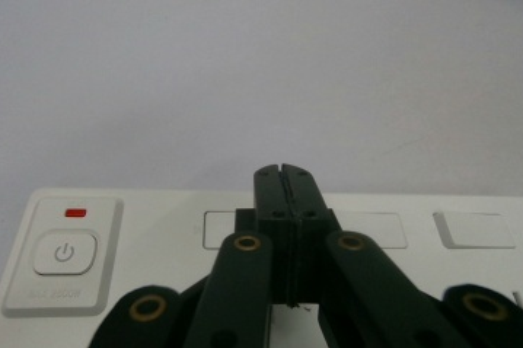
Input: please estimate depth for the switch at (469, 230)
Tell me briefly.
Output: The switch at (469, 230) is at a depth of 11.8 cm.
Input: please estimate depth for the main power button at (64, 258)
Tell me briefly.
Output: The main power button at (64, 258) is at a depth of 9.8 cm.
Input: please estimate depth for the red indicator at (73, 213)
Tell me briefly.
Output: The red indicator at (73, 213) is at a depth of 10.6 cm.
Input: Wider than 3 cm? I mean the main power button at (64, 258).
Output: no
